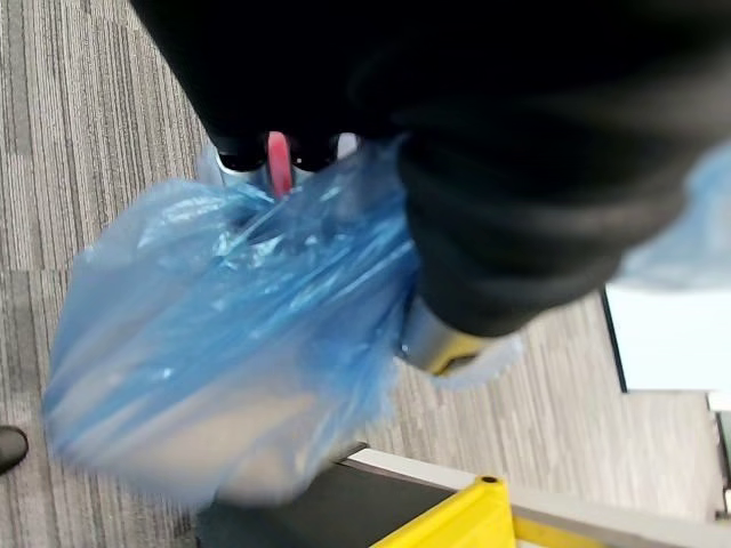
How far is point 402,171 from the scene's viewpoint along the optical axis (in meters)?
0.07

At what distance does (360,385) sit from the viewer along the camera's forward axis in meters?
0.12

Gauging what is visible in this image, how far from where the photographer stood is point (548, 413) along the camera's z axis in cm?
144.7

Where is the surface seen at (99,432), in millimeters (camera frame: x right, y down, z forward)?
(-74, 37, 98)

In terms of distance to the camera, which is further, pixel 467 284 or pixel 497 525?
pixel 497 525

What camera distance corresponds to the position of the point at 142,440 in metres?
0.10

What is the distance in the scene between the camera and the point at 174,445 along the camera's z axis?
0.11m

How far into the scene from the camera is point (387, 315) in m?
0.11

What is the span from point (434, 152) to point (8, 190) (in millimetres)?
705

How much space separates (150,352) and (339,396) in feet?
0.19

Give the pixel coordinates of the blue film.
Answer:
(227,341)

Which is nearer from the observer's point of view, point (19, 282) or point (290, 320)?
point (290, 320)

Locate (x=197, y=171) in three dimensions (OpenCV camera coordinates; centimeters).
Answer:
(-32.9, -23.1, 67.2)

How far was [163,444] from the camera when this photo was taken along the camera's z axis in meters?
0.11

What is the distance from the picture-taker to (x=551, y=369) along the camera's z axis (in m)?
1.51

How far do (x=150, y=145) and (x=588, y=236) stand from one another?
2.474 ft

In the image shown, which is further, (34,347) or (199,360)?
(34,347)

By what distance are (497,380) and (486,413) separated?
13.2cm
